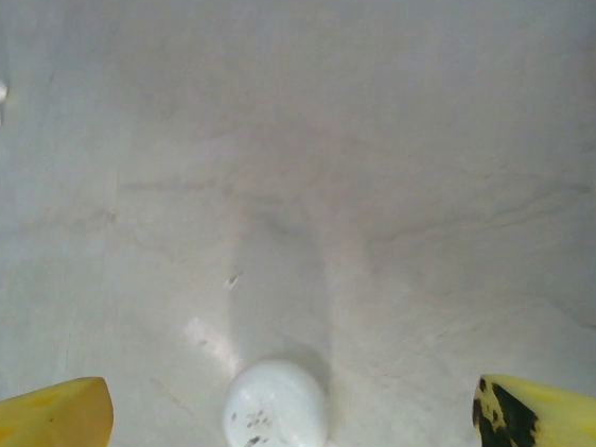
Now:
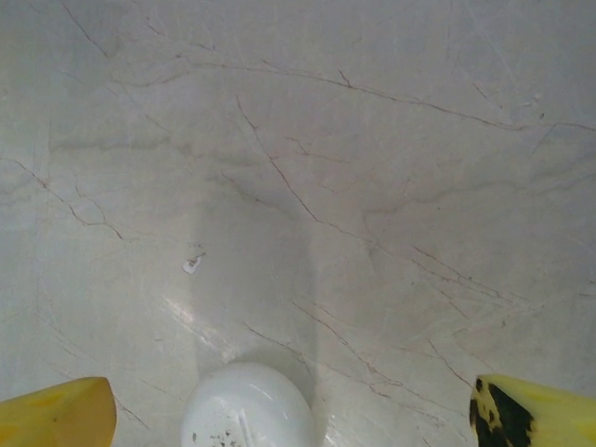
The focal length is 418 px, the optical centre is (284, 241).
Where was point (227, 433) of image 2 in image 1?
[261, 412]
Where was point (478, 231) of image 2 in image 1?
[456, 256]
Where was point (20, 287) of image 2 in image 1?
[90, 300]
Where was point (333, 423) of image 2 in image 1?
[343, 408]
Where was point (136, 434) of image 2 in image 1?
[184, 420]
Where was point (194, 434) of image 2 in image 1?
[234, 414]
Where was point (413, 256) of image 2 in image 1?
[405, 275]
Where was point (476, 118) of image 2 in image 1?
[453, 168]
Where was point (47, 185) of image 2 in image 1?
[114, 218]
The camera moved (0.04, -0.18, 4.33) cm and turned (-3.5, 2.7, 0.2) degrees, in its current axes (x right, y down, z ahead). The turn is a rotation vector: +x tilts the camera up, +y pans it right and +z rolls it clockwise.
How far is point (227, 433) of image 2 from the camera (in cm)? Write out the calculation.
Same point in image 1: (261, 412)
Lens distortion: small
Corrected for the turn = (261, 412) rotated by (3.5, -2.7, -0.2) degrees = (242, 384)
Disparity in y = 384 − 433 = -49 px
Pixels from centre = 384 − 241 = 143 px
Depth = (focal length × move down − pixels from centre × move ahead) / disparity = (418 × (-0.18) − 143 × 4.33) / (-49) = (-75.24 − 619.19) / (-49) = -694.43 / (-49) = 14.2 cm
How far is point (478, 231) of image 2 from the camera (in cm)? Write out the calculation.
Same point in image 1: (456, 256)
Lens distortion: small
Corrected for the turn = (456, 256) rotated by (3.5, -2.7, -0.2) degrees = (433, 230)
Disparity in x = 433 − 478 = -45 px
Pixels from centre = 433 − 284 = 149 px
Depth = (focal length × move right − pixels from centre × move ahead) / disparity = (418 × 0.04 − 149 × 4.33) / (-45) = (16.72 − 645.17) / (-45) = -628.45 / (-45) = 14.0 cm
